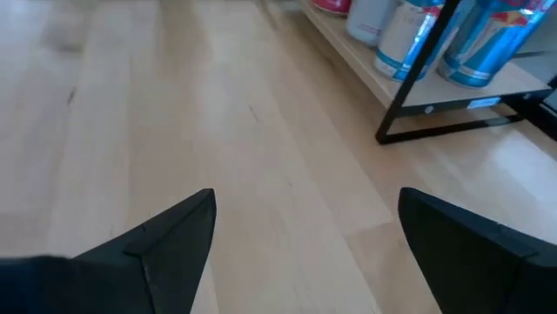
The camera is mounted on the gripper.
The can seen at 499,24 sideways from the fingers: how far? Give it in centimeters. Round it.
right 17 cm
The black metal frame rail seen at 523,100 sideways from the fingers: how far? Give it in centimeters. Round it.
right 26 cm
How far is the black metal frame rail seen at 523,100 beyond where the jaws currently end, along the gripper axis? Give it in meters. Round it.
0.22 m
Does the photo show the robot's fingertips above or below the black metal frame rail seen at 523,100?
below
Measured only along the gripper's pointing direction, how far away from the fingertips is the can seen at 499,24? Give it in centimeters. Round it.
16 cm
